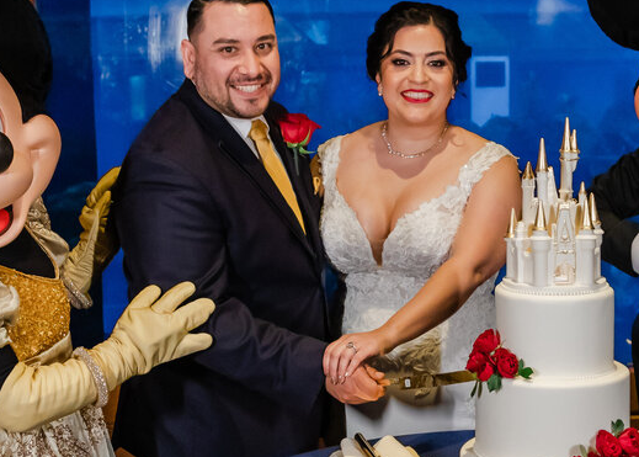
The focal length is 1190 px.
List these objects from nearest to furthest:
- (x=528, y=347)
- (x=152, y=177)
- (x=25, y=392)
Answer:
(x=528, y=347), (x=25, y=392), (x=152, y=177)

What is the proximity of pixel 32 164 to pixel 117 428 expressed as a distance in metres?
0.67

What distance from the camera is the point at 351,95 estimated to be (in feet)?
13.7

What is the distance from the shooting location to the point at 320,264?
263 cm

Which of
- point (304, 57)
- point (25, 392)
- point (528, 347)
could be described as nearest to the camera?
point (528, 347)

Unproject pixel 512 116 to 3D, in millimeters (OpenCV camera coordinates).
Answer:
(684, -396, 4196)

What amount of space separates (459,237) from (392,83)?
0.38 metres

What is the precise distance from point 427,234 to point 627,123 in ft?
6.18

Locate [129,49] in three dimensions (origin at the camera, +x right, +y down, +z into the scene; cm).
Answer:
(-65, -61, 410)

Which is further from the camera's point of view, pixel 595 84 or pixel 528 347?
pixel 595 84

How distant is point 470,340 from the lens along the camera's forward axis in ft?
8.60

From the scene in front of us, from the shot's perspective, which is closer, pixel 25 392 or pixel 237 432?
pixel 25 392

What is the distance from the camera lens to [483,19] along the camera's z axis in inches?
163

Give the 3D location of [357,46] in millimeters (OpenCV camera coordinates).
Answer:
(134, -634, 4138)

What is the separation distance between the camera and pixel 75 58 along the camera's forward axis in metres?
4.04

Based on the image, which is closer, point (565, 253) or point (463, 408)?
point (565, 253)

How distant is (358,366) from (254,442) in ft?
1.05

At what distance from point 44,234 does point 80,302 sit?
0.57ft

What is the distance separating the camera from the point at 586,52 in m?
4.17

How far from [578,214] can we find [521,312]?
0.19 metres

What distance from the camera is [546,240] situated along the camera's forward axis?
1661 mm

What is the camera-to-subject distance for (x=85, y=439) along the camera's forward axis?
2.22m

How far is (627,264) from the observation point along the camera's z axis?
8.96ft
